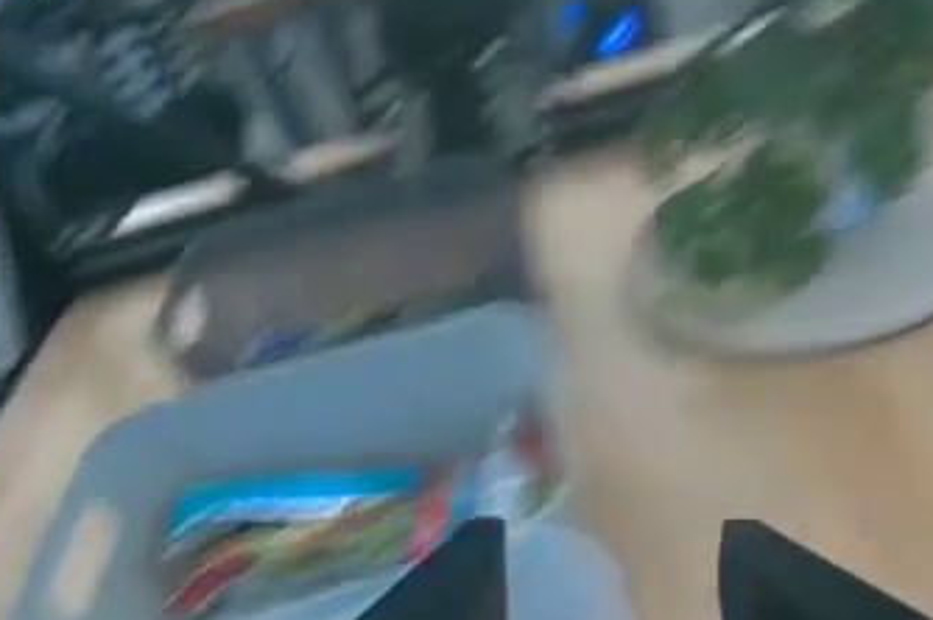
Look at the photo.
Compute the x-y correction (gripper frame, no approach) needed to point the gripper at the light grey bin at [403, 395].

7.1 cm to the left; 7.3 cm down

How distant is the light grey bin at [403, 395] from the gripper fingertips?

approximately 29.6 cm

